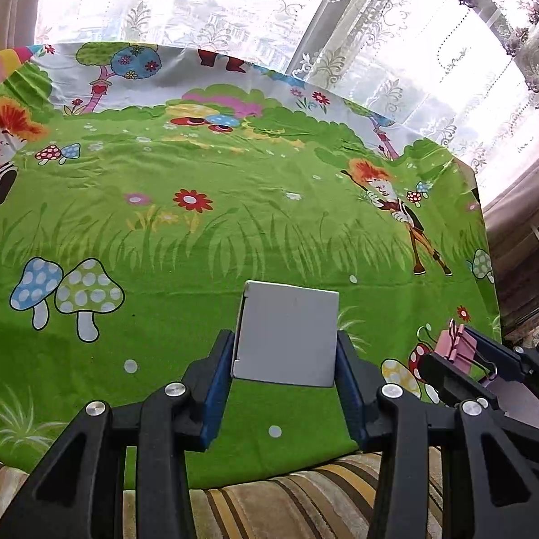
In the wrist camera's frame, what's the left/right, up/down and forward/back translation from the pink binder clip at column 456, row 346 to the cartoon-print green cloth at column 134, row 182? left by 25.5 cm, up by 13.2 cm, forward by 11.9 cm
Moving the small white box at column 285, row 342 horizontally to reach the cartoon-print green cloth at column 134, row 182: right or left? left
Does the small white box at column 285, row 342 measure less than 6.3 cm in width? yes
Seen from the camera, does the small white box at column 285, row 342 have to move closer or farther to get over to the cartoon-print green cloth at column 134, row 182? farther
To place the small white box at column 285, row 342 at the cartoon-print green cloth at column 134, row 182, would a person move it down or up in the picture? up
